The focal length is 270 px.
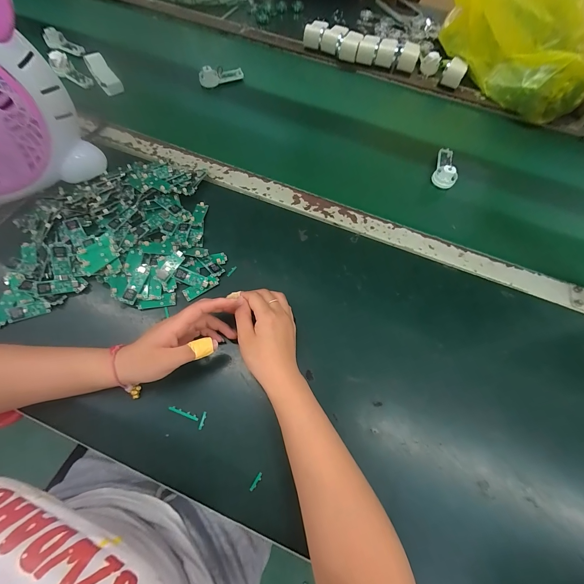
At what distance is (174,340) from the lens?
0.977ft

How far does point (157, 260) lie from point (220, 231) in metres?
0.101

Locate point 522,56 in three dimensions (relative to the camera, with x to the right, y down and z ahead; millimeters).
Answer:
(496, -506, 585)

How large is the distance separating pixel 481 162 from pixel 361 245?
328mm

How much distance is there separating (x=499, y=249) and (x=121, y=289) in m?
0.581

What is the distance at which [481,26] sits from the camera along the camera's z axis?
60.4cm

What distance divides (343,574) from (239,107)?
756 millimetres

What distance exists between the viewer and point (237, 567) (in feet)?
1.200

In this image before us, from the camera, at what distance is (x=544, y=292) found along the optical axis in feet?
1.325

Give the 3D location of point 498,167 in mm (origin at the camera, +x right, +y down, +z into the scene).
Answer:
(391, -237, 516)

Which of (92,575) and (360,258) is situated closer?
(92,575)

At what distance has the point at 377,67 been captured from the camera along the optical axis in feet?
2.076

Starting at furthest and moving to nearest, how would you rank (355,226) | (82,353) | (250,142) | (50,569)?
(250,142), (355,226), (82,353), (50,569)

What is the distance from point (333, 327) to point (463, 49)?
2.394 ft

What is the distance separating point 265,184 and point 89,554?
18.48 inches

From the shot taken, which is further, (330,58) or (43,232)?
(330,58)

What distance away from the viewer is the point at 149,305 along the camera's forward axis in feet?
1.217

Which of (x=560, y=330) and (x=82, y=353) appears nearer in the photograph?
(x=82, y=353)

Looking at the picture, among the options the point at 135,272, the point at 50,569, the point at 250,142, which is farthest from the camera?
the point at 250,142

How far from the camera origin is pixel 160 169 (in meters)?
0.442

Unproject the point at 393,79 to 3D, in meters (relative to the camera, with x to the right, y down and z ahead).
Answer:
(0.238, -0.497, 0.638)

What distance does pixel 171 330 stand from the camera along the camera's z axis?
29.5 cm

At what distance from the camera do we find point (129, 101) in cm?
59.0
